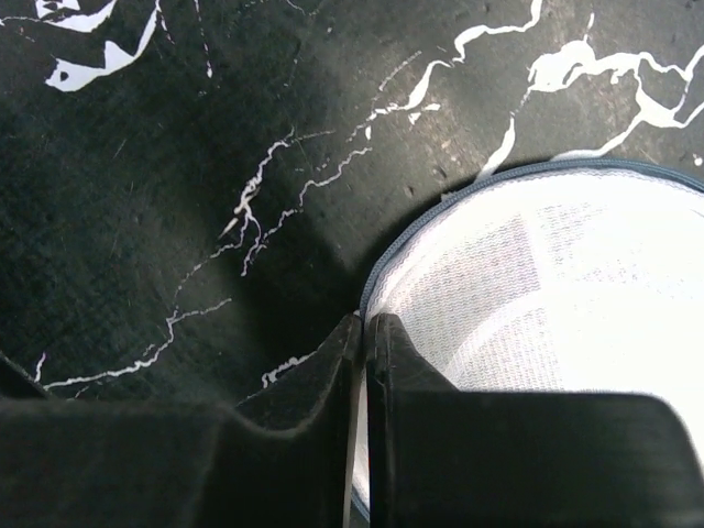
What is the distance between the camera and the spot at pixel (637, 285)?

approx. 14.4 centimetres

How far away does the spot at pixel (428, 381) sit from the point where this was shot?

approx. 8.9 centimetres

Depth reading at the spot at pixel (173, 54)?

approx. 12.9 centimetres

